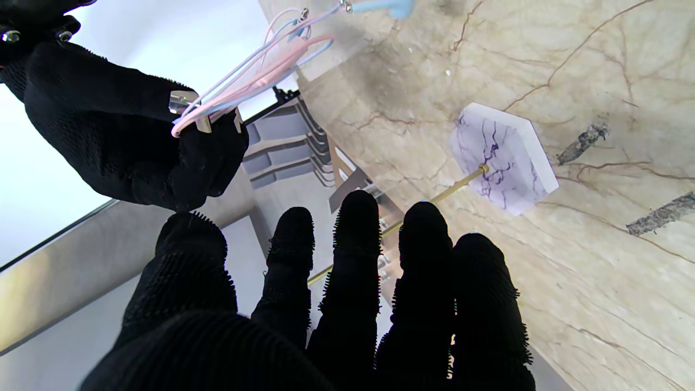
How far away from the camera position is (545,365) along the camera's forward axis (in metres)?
0.397

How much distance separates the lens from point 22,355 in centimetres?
70.3

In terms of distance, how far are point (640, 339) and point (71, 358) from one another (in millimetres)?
974

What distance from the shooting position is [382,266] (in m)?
0.585

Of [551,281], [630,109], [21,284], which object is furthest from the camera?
[21,284]

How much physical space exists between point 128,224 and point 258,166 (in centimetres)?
42.9

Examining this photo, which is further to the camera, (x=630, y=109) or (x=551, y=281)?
(x=551, y=281)

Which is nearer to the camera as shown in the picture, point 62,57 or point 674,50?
point 674,50

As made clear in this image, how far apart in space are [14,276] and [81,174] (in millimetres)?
1131

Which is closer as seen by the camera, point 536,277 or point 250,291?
point 536,277

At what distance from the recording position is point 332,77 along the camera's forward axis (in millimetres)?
524

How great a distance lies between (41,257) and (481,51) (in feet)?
4.200

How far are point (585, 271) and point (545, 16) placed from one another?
0.189 meters

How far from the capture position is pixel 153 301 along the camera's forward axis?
65 mm

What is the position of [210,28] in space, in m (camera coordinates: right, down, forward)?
(-0.573, -0.789, 1.314)

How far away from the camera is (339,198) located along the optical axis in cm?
74.6

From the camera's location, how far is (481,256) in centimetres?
9.9

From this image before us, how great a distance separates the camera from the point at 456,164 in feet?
1.039

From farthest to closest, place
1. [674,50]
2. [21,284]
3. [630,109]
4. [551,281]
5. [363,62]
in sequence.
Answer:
[21,284] → [363,62] → [551,281] → [630,109] → [674,50]

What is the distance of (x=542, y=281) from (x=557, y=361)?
0.146 metres

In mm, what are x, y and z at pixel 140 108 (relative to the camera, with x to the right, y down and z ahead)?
(-105, -51, 156)

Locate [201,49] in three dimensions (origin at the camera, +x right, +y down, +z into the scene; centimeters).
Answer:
(-63.2, -71.5, 135.2)

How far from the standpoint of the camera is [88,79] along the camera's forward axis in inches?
5.65
